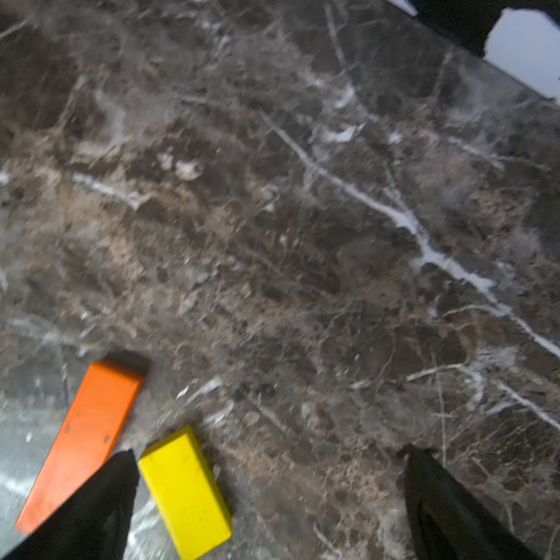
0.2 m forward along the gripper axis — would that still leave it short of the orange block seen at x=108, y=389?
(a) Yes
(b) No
(b)

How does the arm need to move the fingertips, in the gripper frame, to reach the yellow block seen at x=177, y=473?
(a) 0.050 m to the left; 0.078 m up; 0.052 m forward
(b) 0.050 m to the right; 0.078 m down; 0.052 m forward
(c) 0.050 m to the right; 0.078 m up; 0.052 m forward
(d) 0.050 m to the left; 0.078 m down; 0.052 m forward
(d)

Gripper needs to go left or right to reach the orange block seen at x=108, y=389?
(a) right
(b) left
(b)

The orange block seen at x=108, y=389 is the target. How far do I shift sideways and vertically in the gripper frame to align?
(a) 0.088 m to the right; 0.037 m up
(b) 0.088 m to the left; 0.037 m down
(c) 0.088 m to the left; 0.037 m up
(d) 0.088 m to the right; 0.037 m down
(b)

